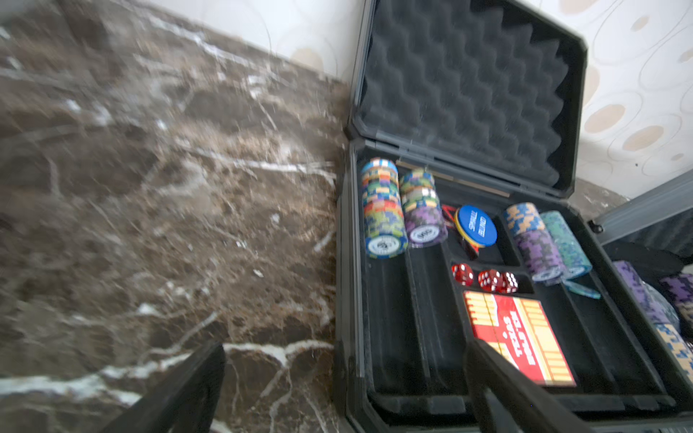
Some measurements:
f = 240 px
- pixel <546, 188> depth estimate: 312 millimeters
- pixel <119, 229> depth estimate: 173 millimeters
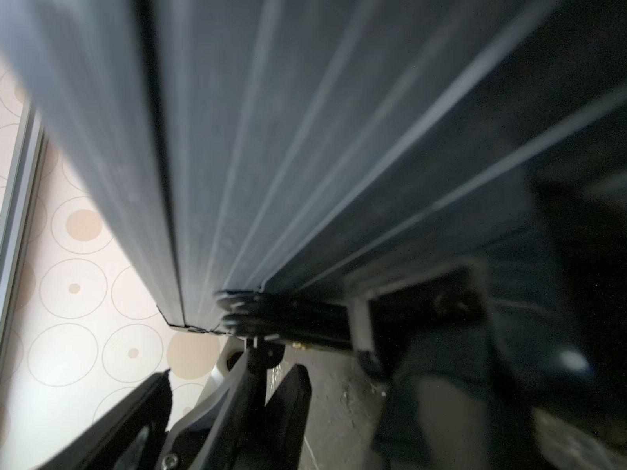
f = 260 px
- pixel <145, 386> depth estimate: 79 millimeters
- pixel <33, 389> depth estimate: 433 millimeters
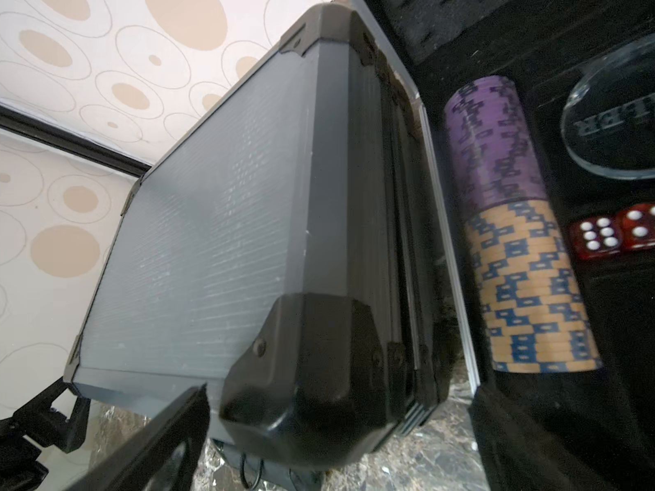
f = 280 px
- pixel <496, 170> depth estimate: 129 millimeters
- pixel <474, 231> depth estimate: 134 millimeters
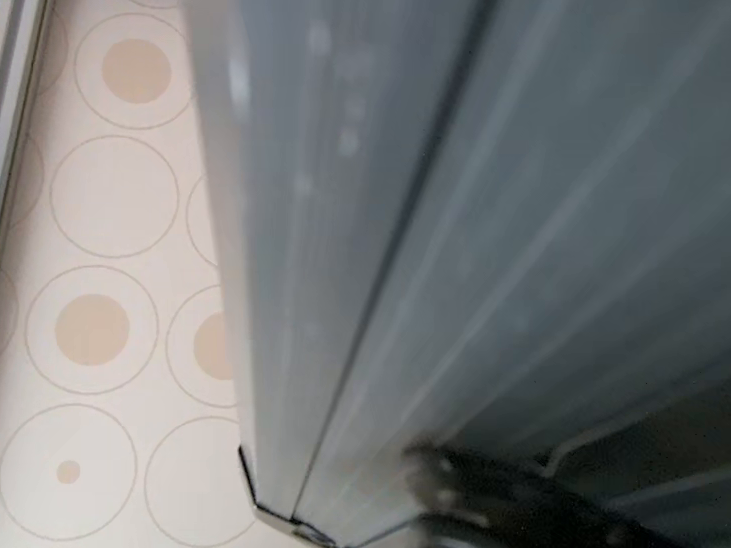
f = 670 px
- pixel <5, 333> depth estimate: 618 millimeters
- pixel <41, 46> depth estimate: 646 millimeters
